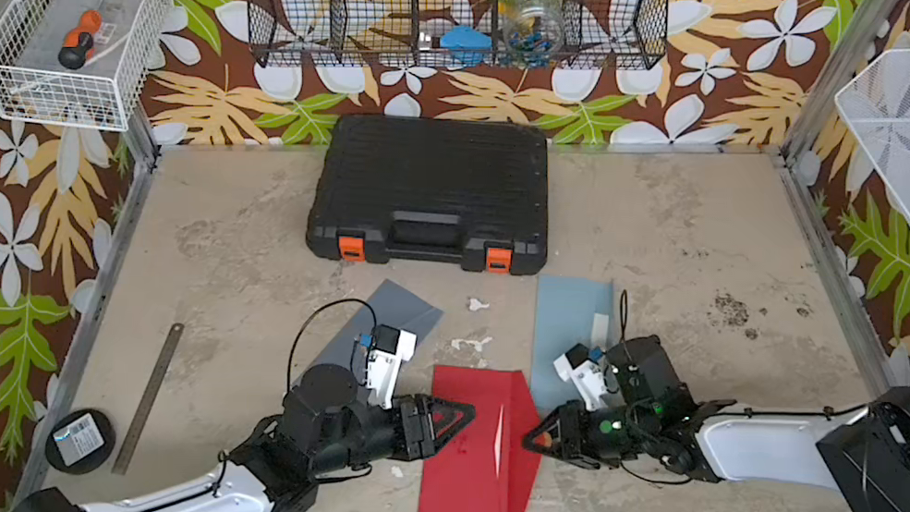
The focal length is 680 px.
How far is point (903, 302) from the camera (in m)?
0.99
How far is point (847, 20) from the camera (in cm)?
106.2
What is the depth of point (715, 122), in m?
1.24
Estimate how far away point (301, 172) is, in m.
1.20
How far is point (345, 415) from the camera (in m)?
0.65
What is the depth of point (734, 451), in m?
0.63
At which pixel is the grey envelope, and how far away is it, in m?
(394, 307), 1.032 m
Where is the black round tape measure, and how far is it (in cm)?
(79, 440), 87.5 cm
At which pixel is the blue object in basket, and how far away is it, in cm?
(467, 43), 96.5 cm
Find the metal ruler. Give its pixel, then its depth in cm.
(151, 391), 94.1 cm
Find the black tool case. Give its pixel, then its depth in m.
(396, 188), 1.101 m
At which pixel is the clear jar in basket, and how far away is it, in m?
(532, 34), 0.983 m
